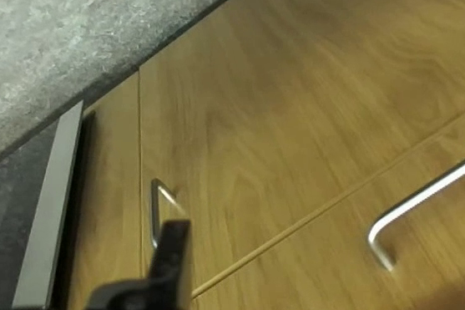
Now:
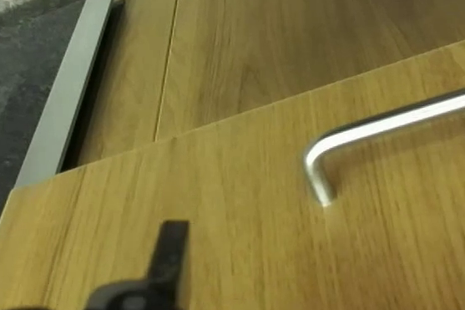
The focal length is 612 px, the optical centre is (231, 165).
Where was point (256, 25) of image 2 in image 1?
[211, 83]
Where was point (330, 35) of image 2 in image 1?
[274, 66]
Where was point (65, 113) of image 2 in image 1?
[56, 202]
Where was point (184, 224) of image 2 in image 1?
on the gripper
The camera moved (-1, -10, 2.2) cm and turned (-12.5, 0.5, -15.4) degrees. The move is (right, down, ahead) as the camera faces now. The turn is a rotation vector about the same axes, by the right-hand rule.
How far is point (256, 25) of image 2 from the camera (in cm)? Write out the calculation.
In image 1: (211, 83)
Lens distortion: small
With the camera's turn undone = (211, 83) rotated by (12.5, -0.5, 15.4) degrees = (247, -61)
Shift in y = -61 - 25 = -86 px
Pixels from centre = -61 - 165 = -226 px
Depth = (focal length × move down - pixels from centre × move ahead) / shift = (612 × (-10) - (-226) × 2.2) / (-86) = (-6120 - (-497.2)) / (-86) = -5622.8 / (-86) = 65.4 cm
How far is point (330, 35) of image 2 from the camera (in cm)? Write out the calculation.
In image 1: (274, 66)
Lens distortion: small
With the camera's turn undone = (274, 66) rotated by (12.5, -0.5, 15.4) degrees = (316, -61)
Shift in y = -61 - 35 = -96 px
Pixels from centre = -61 - 165 = -226 px
Depth = (focal length × move down - pixels from centre × move ahead) / shift = (612 × (-10) - (-226) × 2.2) / (-96) = (-6120 - (-497.2)) / (-96) = -5622.8 / (-96) = 58.6 cm
